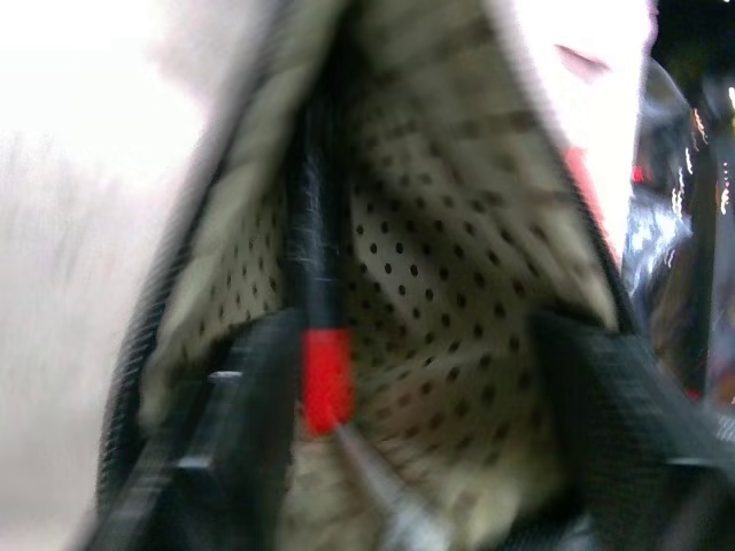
distance from camera to the surface at <583, 340>? (in centimetres) Answer: 7.8 cm.
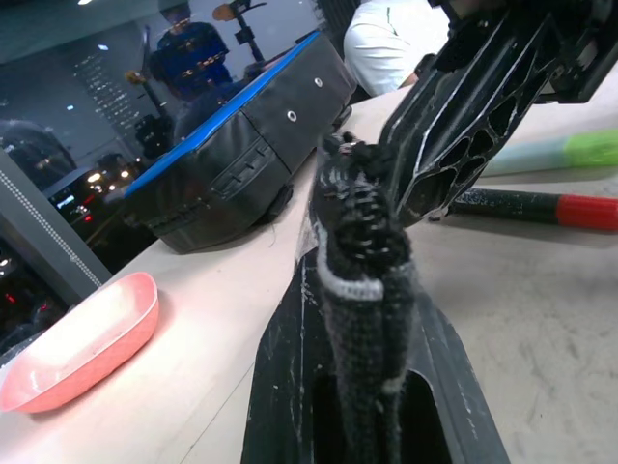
distance from camera to the highlighter at <569, 150>? (in centimetres) Answer: 26.0 cm.
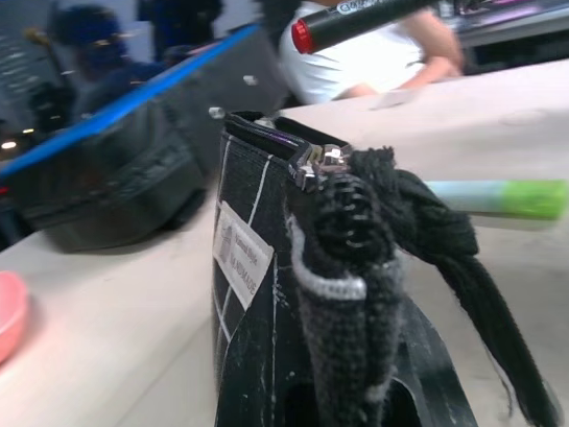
distance from camera to the small white label at <243, 257>? (in centimetres) Answer: 14.0 cm.
